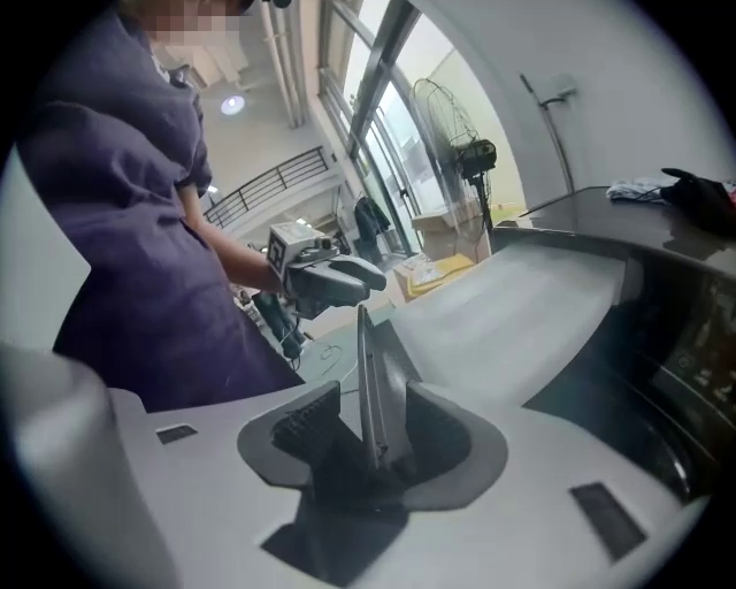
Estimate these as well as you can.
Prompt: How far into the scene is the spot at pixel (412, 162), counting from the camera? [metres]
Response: I'd estimate 1.820 m.

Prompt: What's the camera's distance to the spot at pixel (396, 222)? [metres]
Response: I'd estimate 3.260 m.

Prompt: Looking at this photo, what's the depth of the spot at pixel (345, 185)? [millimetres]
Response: Roughly 4069 mm from the viewpoint.

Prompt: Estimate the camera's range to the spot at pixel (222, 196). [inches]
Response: About 140.2 in from the camera.

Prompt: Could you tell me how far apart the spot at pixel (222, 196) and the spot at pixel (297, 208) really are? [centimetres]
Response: I'd say 223.4 cm.

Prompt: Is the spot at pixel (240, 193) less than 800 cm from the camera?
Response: Yes

